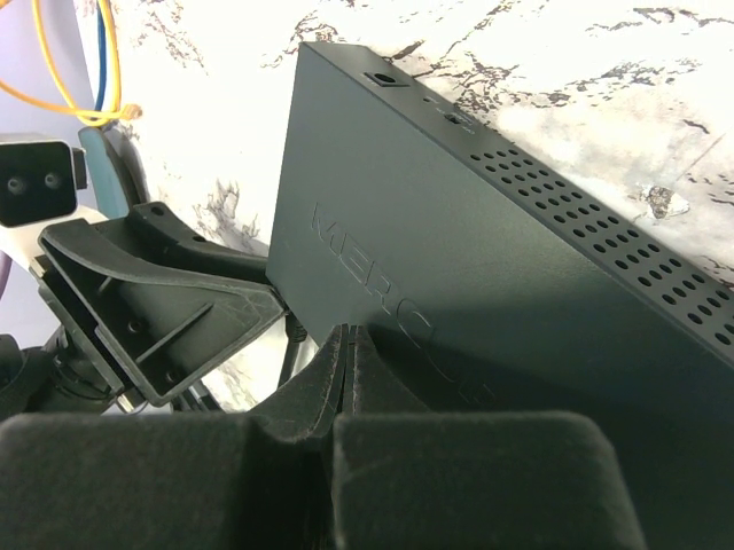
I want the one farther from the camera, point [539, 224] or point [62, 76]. Point [62, 76].
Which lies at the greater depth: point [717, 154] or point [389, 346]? Point [389, 346].
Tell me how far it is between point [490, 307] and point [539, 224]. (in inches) 0.9 inches.
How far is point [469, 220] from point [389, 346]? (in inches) 2.1 inches.
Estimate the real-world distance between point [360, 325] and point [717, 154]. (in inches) 3.9 inches.
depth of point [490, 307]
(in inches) 4.2 inches.
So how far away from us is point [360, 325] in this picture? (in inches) 5.7 inches.
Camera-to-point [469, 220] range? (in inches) 4.1 inches.
